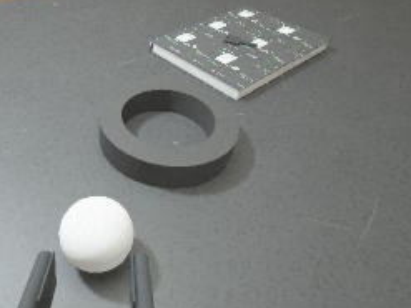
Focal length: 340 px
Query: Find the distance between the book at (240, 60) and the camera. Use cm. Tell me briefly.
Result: I'd estimate 38.5 cm.
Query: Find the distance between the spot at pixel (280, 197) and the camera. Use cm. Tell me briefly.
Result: I'd estimate 27.1 cm.
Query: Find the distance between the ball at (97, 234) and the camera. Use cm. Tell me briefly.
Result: I'd estimate 16.8 cm.
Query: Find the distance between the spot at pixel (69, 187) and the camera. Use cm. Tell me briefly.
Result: I'd estimate 23.2 cm.
